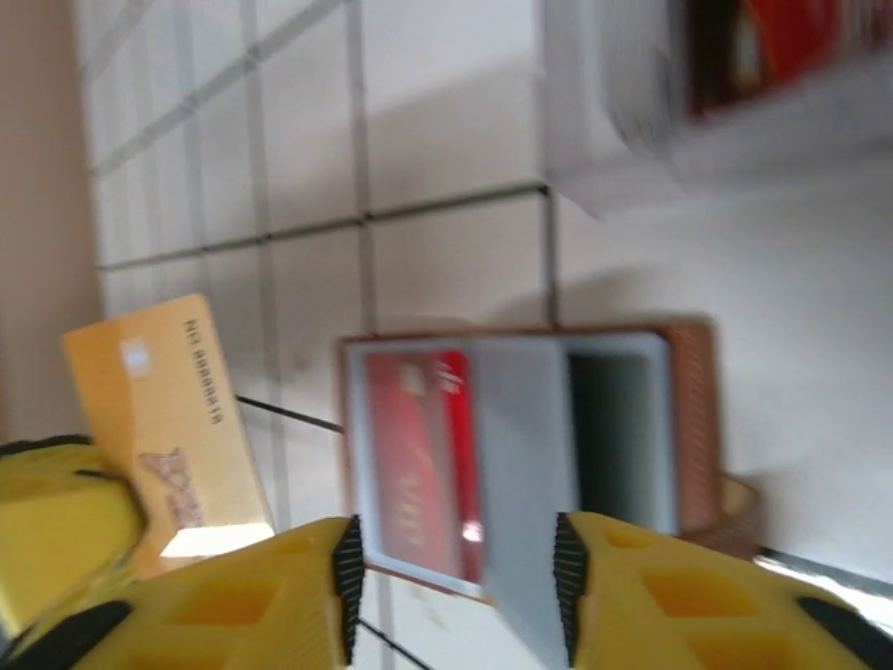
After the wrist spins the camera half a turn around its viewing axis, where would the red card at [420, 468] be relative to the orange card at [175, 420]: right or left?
Left.

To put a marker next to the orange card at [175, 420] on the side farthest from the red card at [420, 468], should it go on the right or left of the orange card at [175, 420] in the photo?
Left.

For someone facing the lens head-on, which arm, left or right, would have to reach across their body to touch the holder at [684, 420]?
Right.

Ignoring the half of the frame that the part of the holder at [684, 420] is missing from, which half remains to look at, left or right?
Right.

